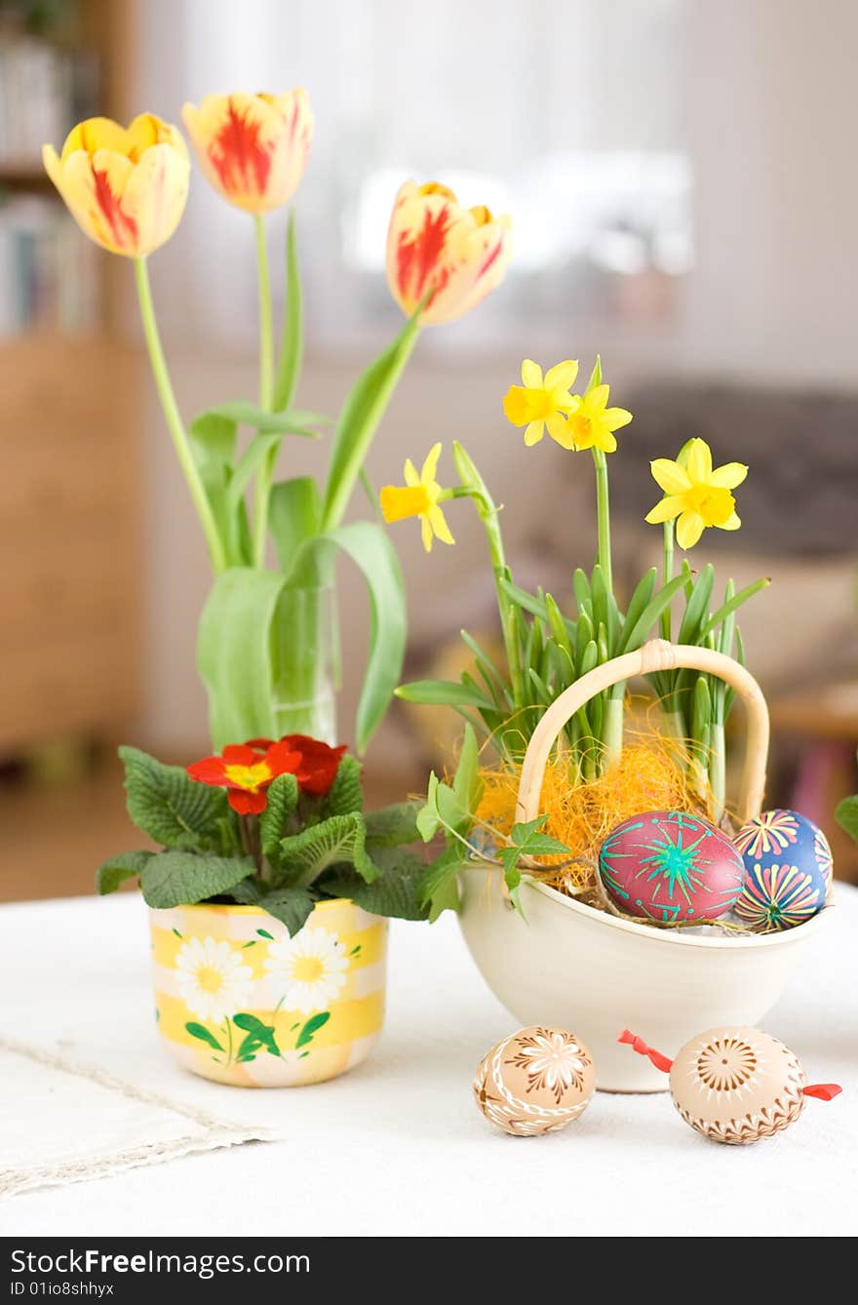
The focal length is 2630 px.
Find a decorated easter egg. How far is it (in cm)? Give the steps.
Position in the image: (671, 868)
Edges: (599, 855), (742, 880)
Apparent size = sqrt((742 - 599)^2 + (880 - 855)^2) = 145 px
Real size ≈ 6.1 cm
Distance = focal length * real size / apparent size = 2630 * 6.1 / 145 = 110.6 cm
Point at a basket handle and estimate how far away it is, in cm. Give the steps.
Position in the image: (648, 666)
Edges: (530, 736), (763, 699)
Apparent size = sqrt((763 - 530)^2 + (736 - 699)^2) = 236 px
Real size ≈ 10.0 cm
Distance = focal length * real size / apparent size = 2630 * 10.0 / 236 = 111.4 cm
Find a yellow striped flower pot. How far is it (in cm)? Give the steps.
Position in the image: (267, 992)
Edges: (155, 987), (382, 997)
Apparent size = sqrt((382 - 155)^2 + (997 - 987)^2) = 227 px
Real size ≈ 9.9 cm
Distance = focal length * real size / apparent size = 2630 * 9.9 / 227 = 114.7 cm
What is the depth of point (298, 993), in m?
1.149
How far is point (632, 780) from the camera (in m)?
1.139
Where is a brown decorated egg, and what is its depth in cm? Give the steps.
Position in the image: (737, 1085)
Edges: (671, 1076), (803, 1093)
Apparent size = sqrt((803 - 671)^2 + (1093 - 1076)^2) = 133 px
Real size ≈ 5.5 cm
Distance = focal length * real size / apparent size = 2630 * 5.5 / 133 = 108.8 cm
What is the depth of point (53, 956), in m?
1.363
